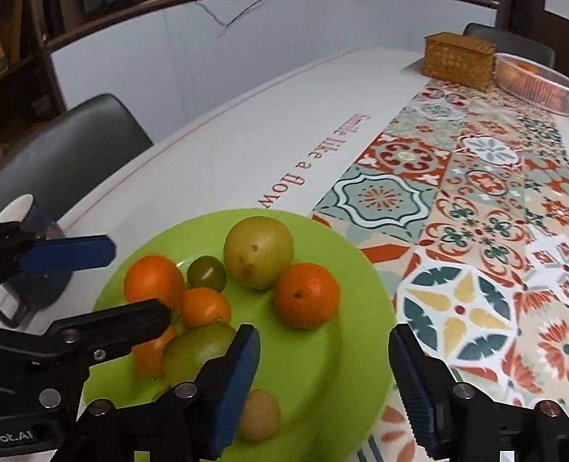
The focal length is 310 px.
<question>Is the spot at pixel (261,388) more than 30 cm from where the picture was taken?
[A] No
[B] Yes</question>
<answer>A</answer>
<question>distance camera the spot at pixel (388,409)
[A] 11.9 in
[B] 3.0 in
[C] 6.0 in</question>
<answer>C</answer>
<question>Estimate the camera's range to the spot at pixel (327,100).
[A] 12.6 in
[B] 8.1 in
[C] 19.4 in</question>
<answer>C</answer>
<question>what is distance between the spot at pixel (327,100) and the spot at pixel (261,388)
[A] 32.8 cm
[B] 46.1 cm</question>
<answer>B</answer>
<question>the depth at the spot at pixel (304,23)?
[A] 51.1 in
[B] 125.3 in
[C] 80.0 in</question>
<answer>A</answer>
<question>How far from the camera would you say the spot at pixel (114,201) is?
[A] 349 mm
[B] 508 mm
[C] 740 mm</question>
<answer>A</answer>
